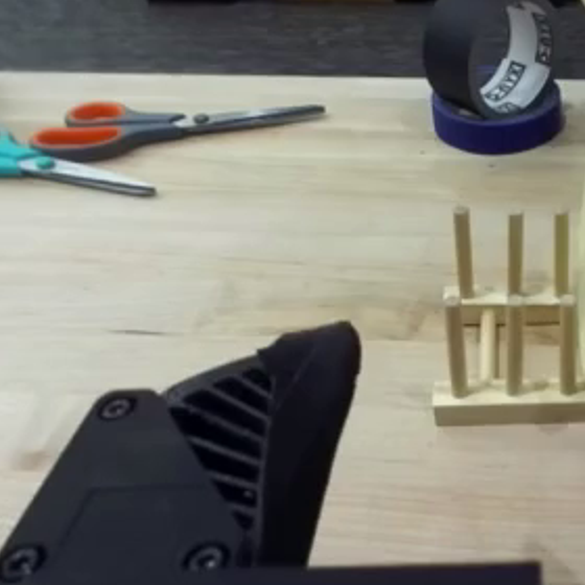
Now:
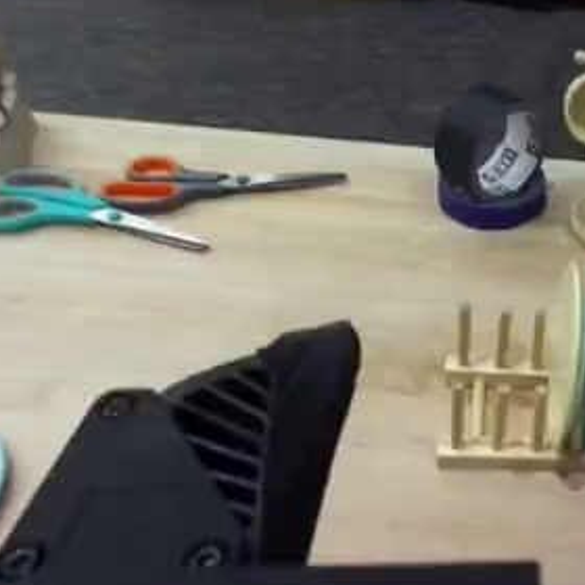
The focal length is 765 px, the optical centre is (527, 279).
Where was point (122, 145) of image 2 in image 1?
[68, 97]
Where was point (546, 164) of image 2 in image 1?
[561, 81]
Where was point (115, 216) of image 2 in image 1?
[47, 164]
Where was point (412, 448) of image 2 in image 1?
[403, 402]
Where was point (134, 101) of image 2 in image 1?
hidden
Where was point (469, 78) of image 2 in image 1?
hidden
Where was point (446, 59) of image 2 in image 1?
hidden
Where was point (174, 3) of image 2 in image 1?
[180, 25]
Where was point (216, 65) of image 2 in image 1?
hidden
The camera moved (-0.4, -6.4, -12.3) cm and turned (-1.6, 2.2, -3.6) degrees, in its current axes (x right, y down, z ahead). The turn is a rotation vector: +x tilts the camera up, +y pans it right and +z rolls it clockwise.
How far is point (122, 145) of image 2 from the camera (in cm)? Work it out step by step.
Match in image 1: (68, 97)
Lens distortion: small
Corrected for the turn = (68, 97) rotated by (1.6, -2.2, 3.6) degrees = (37, 39)
Shift in y = 39 − 145 = -106 px
Pixels from centre = 39 − 279 = -240 px
Depth = (focal length × move down − pixels from centre × move ahead) ÷ shift = (765 × (-6.4) − (-240) × (-12.3)) ÷ (-106) = (-4896 − 2952) ÷ (-106) = -7848 ÷ (-106) = 74.0 cm
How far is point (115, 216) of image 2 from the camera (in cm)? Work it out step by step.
Match in image 1: (47, 164)
Lens distortion: small
Corrected for the turn = (47, 164) rotated by (1.6, -2.2, 3.6) degrees = (12, 107)
Shift in y = 107 − 216 = -109 px
Pixels from centre = 107 − 279 = -172 px
Depth = (focal length × move down − pixels from centre × move ahead) ÷ shift = (765 × (-6.4) − (-172) × (-12.3)) ÷ (-109) = (-4896 − 2115.6) ÷ (-109) = -7011.6 ÷ (-109) = 64.3 cm
